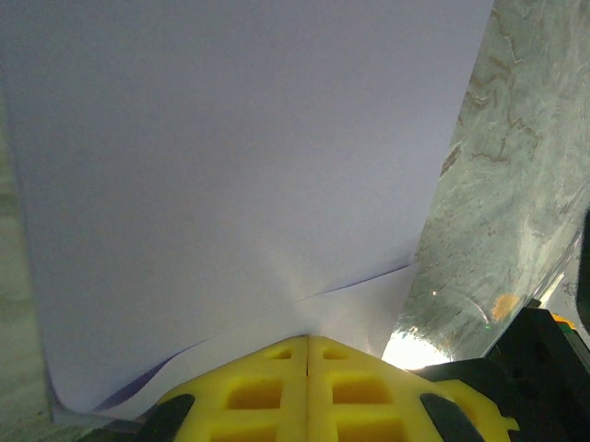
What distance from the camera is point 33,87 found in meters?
0.037

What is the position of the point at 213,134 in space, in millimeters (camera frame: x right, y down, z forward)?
(-13, -13, 54)

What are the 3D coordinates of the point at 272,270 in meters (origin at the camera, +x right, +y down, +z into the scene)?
(-0.006, 0.010, 0.075)

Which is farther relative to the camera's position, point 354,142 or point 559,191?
point 559,191

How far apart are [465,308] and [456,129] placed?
128 mm

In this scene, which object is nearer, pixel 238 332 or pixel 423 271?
pixel 238 332

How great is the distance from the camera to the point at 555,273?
0.492 m

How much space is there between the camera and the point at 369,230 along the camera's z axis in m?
0.097

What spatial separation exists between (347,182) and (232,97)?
1.42 inches

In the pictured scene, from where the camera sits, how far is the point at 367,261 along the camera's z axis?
10.2cm

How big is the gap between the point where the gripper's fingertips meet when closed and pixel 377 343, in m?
0.046

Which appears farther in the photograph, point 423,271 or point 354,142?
point 423,271

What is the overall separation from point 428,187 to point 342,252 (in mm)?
41

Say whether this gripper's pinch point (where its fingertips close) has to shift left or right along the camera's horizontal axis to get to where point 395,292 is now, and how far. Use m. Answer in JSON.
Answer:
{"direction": "right", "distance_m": 0.031}

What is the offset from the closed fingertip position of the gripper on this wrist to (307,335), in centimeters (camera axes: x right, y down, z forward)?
(0.1, -0.6, 0.0)

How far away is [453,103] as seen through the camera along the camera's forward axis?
0.340ft

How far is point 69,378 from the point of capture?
52mm

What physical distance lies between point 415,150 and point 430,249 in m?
0.048

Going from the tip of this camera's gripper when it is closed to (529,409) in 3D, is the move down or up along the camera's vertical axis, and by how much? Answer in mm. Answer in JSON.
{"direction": "down", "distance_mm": 20}

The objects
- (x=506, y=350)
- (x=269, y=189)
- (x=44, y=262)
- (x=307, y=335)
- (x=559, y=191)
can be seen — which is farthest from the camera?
(x=559, y=191)

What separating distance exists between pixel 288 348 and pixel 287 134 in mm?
48

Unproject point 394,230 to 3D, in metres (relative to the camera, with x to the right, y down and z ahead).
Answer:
(0.028, 0.003, 0.107)

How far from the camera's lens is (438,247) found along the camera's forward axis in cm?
13.7

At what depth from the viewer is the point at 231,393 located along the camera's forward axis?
69 millimetres

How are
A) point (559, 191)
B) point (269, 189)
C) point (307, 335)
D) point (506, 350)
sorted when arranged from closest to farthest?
point (269, 189) < point (307, 335) < point (506, 350) < point (559, 191)

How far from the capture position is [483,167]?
0.461 feet
